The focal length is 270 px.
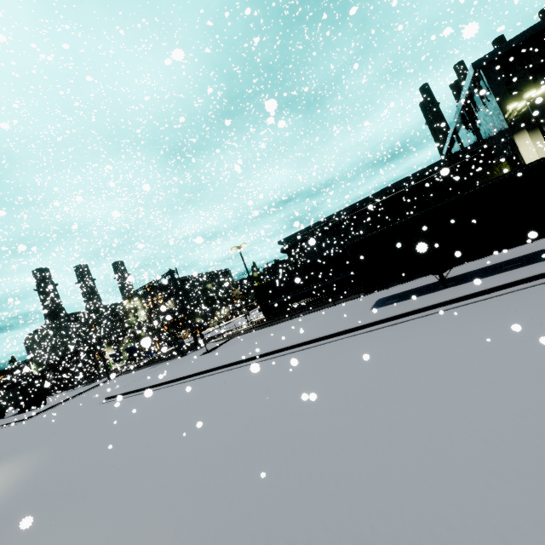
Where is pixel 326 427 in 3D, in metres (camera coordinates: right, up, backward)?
(1.12, -3.22, -5.65)

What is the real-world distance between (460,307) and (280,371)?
7.03 m

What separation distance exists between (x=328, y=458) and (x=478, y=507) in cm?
224

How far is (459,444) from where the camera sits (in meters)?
3.91

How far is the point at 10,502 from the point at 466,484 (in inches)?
486

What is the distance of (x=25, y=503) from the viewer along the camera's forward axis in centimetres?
782

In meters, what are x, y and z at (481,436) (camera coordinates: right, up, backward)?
(3.00, -2.35, -3.91)

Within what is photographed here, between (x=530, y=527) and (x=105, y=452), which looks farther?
(x=105, y=452)

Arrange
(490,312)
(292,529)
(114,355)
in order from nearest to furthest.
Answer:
(292,529), (490,312), (114,355)

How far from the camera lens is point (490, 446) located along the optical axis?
3.68 meters

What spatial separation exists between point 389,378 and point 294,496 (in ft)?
12.0

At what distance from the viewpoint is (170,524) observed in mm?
4641

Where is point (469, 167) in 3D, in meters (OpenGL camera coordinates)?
(25.23, 13.46, -34.88)

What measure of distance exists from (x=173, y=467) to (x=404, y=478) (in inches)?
211

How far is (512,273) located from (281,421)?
10.5 meters

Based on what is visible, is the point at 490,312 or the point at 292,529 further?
the point at 490,312

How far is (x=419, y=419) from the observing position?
4.78 m

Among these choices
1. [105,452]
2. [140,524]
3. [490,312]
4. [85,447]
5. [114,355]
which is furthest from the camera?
[114,355]

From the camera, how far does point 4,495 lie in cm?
919

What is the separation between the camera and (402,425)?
4.81m

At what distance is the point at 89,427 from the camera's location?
46.5 feet

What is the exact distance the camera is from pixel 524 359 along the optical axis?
530 centimetres

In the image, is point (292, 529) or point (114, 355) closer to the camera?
point (292, 529)
